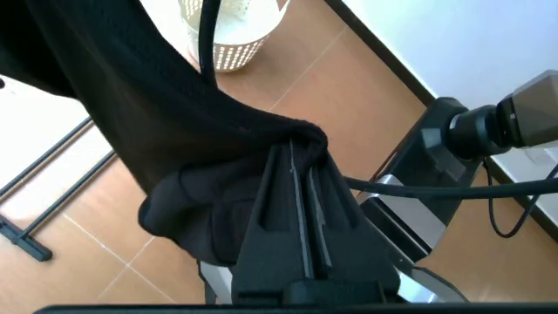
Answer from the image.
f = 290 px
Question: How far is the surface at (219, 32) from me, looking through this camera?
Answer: Roughly 1.36 m

